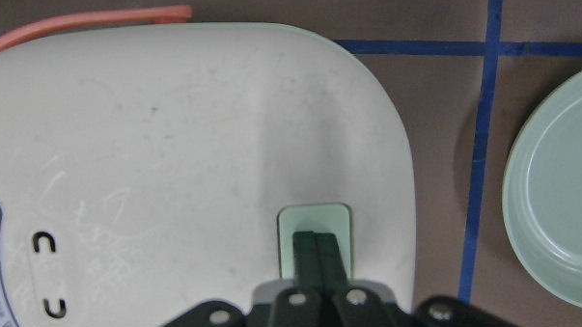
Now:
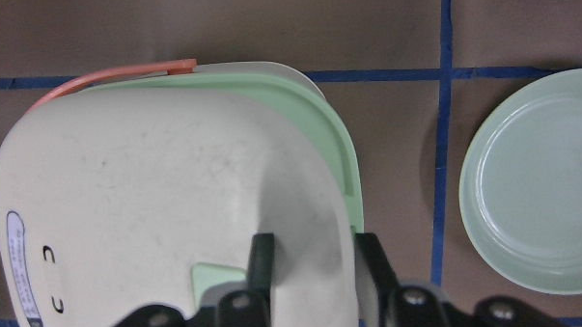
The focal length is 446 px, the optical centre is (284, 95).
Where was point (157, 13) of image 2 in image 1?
out of view
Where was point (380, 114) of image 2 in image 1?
[411, 94]
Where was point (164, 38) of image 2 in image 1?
out of view
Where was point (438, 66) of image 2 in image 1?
[483, 38]
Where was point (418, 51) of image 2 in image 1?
[460, 20]
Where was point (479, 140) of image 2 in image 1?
[530, 129]
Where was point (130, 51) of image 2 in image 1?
[112, 8]
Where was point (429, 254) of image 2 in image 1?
[458, 261]
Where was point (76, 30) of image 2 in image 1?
out of view
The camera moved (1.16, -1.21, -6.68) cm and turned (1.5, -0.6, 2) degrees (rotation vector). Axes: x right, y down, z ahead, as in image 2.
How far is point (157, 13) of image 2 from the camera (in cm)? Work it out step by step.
Same point in image 1: out of view, so can't triangulate
Depth by eye ≈ 38.9 cm
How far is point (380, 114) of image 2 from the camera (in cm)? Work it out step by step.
Same point in image 1: (411, 94)
Lens distortion: small
With the camera's turn undone = (411, 94) rotated by (-1.5, 0.6, -2) degrees = (416, 101)
Parallax in x = 416 − 380 = 36 px
Pixels from centre = 416 − 284 = 132 px
Depth = (focal length × move right − pixels from centre × move ahead) / parallax = (446 × 1.16 − 132 × (-6.68)) / 36 = (517.36 − (-881.76)) / 36 = 1399.12 / 36 = 38.9 cm
